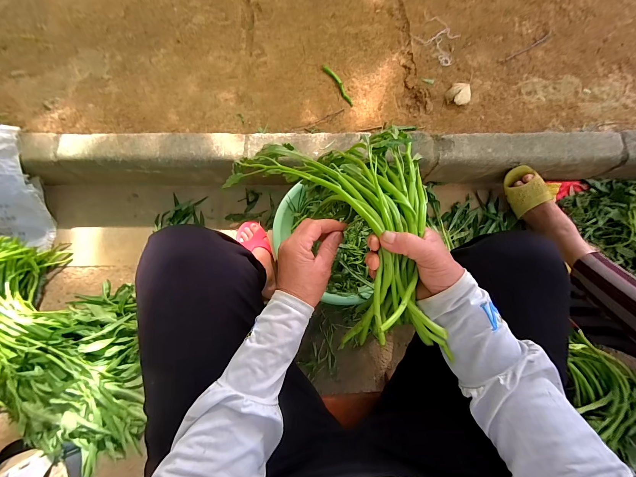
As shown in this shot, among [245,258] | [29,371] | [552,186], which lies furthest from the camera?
[552,186]

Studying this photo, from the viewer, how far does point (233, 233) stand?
81.3cm

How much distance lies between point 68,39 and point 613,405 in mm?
1769

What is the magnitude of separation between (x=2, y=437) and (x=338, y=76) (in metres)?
1.31

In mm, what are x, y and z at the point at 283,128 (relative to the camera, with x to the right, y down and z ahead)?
(-104, -326, 812)

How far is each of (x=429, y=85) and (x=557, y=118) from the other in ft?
1.29

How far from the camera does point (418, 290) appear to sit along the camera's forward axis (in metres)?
0.30

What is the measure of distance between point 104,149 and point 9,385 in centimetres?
59.4

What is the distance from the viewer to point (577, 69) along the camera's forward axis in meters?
0.87

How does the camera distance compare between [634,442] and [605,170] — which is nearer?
[634,442]

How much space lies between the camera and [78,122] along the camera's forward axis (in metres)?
0.81

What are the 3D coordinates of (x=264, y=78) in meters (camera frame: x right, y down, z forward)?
(-0.168, -0.503, 0.862)

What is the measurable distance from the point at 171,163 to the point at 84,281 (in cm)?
41.4

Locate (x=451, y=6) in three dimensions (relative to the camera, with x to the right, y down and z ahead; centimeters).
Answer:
(45.6, -79.5, 94.0)

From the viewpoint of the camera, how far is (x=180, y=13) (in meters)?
0.93

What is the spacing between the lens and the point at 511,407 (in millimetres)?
254

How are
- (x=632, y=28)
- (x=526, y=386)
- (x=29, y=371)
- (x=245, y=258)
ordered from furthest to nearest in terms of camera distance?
(x=632, y=28), (x=29, y=371), (x=245, y=258), (x=526, y=386)

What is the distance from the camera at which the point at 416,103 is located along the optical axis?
2.746ft

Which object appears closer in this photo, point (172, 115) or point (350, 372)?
point (350, 372)

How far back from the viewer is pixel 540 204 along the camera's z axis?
734 millimetres

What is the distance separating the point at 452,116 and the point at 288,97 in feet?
1.64

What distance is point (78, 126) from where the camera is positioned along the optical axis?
806 mm

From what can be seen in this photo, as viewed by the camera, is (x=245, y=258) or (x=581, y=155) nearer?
(x=245, y=258)
